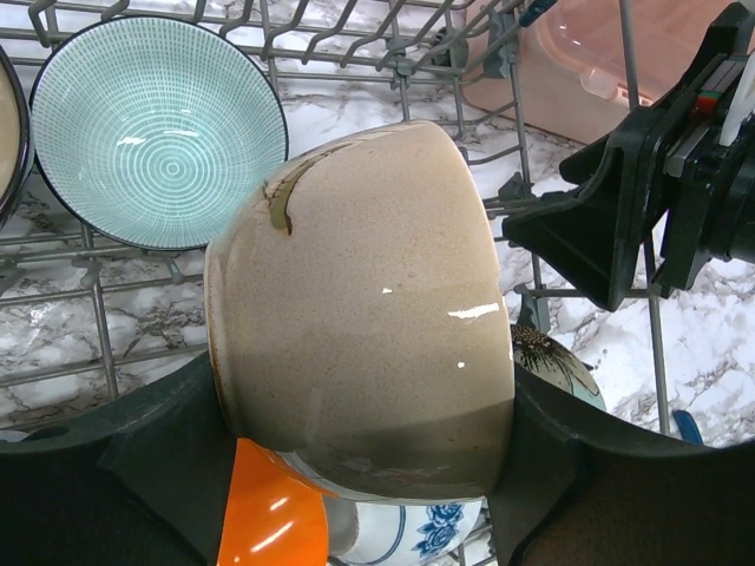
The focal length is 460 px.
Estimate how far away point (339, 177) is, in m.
0.104
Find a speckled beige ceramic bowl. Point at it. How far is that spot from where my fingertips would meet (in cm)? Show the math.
Where the fingertips would meet: at (360, 347), depth ≈ 14.9 cm
Speckled beige ceramic bowl: at (366, 270), depth ≈ 9.7 cm
Forward = object depth - fingertip depth = 9.7 - 14.9 = -5.2 cm
Right of the fingertips ≈ 0.4 cm
Down from the fingertips ≈ -2.3 cm
Distance = √(forward² + right² + down²) = √((-5.2)² + 0.4² + (-2.3)²) = 5.7 cm
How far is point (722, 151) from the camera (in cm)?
15.7
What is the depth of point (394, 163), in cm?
10.5
